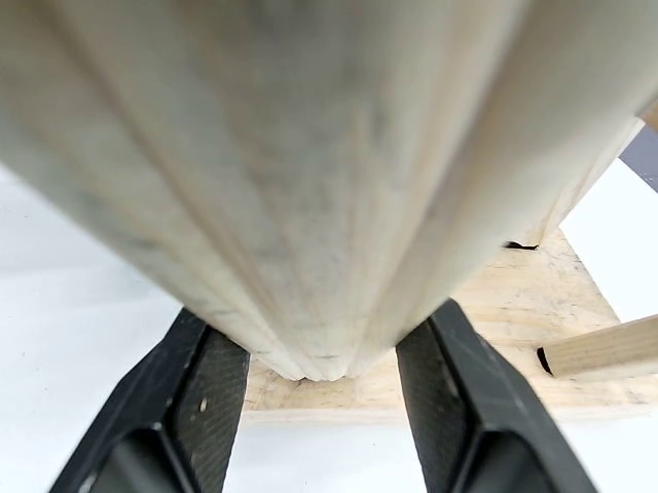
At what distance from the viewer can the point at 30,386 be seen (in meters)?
0.139

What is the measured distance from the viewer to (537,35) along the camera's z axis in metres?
0.028

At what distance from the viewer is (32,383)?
14.0cm

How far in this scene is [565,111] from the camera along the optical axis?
3.3cm

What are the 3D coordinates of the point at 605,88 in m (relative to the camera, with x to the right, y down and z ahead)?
(0.029, -0.018, 0.032)

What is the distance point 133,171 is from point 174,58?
0.014 meters

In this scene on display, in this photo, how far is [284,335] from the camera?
2.69 inches

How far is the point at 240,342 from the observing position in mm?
74

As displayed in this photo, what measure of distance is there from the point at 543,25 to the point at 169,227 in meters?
0.048

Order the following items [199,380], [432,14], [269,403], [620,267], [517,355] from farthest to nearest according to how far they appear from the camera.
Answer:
[620,267]
[517,355]
[269,403]
[199,380]
[432,14]

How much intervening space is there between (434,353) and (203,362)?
4.6 centimetres

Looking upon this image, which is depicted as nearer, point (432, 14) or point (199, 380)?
point (432, 14)

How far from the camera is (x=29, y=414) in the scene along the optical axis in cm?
13.2

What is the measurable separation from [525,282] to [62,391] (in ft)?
0.786

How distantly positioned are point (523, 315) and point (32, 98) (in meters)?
0.195

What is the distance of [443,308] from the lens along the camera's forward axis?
6.8 cm

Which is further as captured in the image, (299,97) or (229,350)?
(229,350)

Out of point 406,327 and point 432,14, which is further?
point 406,327

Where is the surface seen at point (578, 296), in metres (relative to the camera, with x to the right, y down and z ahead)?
(0.142, 0.017, 0.175)

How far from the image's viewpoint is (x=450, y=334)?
6.3 centimetres

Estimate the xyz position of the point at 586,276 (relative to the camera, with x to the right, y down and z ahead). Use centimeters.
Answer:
(15.7, 0.6, 18.8)

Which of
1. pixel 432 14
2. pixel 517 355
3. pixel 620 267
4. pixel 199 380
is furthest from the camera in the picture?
pixel 620 267

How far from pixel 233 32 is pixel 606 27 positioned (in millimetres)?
34
